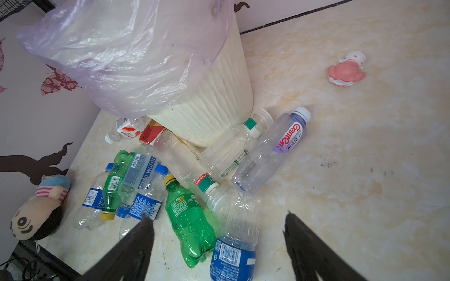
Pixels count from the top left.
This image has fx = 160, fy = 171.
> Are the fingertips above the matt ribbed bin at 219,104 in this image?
No.
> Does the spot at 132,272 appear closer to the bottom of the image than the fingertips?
Yes.
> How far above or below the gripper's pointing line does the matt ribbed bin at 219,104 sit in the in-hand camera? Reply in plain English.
Move 10 millimeters up.
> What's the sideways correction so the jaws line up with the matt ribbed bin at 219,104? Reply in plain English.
From here, 2 millimeters left.
